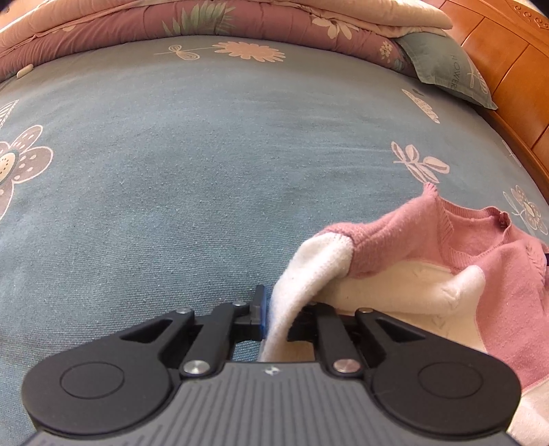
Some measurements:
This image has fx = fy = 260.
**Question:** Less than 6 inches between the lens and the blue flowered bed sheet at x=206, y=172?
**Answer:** no

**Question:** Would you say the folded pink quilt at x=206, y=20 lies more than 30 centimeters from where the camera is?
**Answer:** yes

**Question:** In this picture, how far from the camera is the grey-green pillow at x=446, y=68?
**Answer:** 50.5 centimeters

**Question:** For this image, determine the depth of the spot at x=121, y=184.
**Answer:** 18.1 centimeters

